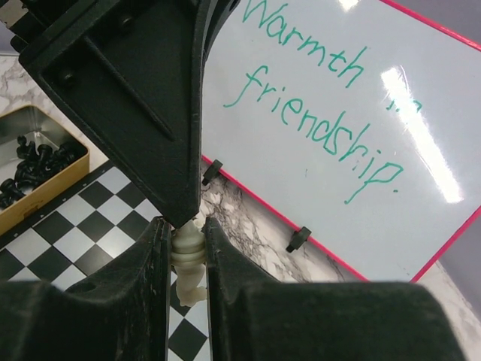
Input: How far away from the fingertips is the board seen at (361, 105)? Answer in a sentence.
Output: The board seen at (361, 105) sits 14.0 inches from the gripper's fingertips.
